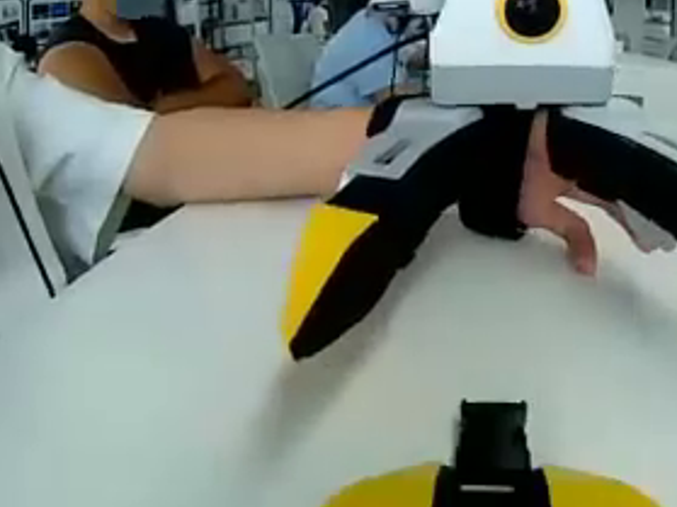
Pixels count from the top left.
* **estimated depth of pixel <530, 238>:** 28.0 cm
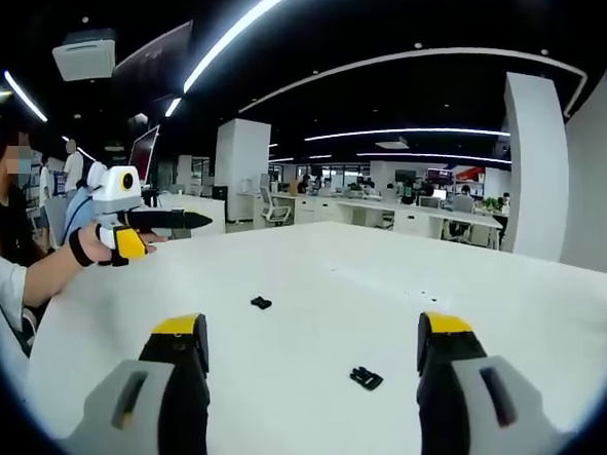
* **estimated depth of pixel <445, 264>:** 54.1 cm
